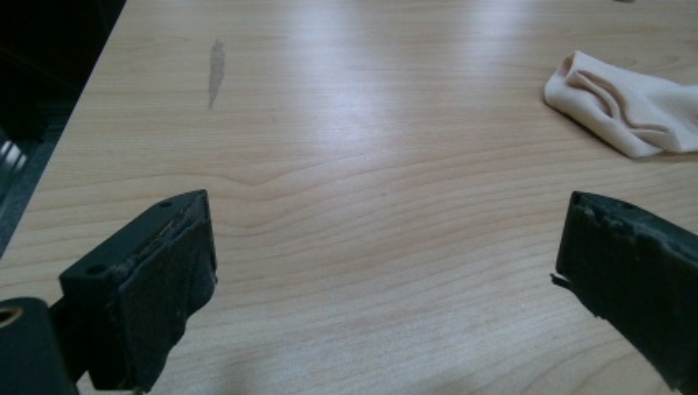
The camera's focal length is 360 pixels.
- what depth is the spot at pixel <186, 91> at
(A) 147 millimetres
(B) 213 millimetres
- B
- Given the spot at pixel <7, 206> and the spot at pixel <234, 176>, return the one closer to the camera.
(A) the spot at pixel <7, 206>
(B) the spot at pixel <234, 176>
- B
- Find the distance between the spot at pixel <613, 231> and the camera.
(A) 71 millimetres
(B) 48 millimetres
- A
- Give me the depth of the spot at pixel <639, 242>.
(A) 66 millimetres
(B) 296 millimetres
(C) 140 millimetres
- A
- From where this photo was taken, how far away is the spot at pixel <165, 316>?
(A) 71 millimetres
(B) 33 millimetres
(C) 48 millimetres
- A
